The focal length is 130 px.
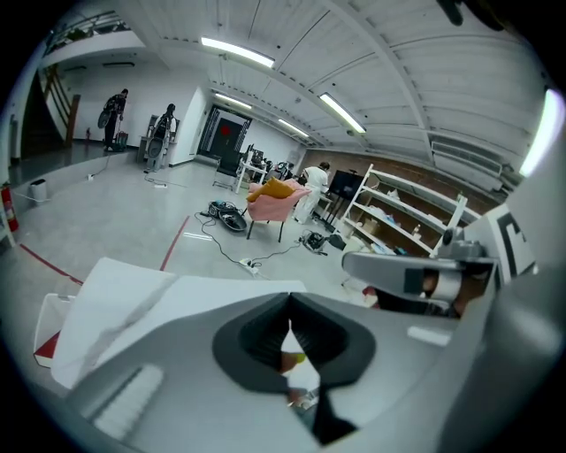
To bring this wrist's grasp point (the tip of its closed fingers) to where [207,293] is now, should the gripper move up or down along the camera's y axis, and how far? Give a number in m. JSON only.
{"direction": "down", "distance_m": 0.206}

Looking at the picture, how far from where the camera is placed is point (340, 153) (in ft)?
13.94

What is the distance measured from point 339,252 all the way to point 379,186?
2021 millimetres

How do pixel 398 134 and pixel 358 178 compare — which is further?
pixel 358 178

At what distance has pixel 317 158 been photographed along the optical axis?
17.364 feet

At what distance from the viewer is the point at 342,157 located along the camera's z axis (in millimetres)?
4151

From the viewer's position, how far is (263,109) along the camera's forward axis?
3.52 meters

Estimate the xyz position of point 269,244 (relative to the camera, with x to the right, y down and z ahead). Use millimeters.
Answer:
(-238, 249, 1739)

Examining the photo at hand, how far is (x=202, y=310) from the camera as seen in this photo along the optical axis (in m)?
0.37

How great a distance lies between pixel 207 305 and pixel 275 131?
20.650 ft

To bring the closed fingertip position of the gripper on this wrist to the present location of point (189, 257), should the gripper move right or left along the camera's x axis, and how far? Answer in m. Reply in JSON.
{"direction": "left", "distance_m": 0.848}

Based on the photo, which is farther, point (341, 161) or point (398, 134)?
point (341, 161)

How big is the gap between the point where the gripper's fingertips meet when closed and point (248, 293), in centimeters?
50.5

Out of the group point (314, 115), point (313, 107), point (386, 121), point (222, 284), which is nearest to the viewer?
point (222, 284)

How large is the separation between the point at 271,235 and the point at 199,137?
17.958 ft

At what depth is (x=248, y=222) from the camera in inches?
80.38

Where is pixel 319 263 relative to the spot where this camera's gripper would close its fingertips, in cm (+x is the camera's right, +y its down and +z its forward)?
(45.9, 48.7, 174.5)

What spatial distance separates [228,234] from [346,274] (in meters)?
1.76

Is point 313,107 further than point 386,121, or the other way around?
point 313,107

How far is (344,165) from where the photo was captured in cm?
400.9

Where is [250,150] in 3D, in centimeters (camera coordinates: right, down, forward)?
(-87.7, -180.1, 288.5)

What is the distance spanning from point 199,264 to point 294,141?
19.895ft

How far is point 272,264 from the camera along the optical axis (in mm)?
1402

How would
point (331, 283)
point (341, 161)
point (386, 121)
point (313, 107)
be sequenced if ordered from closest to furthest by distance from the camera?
point (331, 283) → point (386, 121) → point (313, 107) → point (341, 161)

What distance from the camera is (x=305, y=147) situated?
18.407ft

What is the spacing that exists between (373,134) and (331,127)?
1402mm

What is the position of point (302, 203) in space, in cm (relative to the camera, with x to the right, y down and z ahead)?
(33.1, -51.5, 295.7)
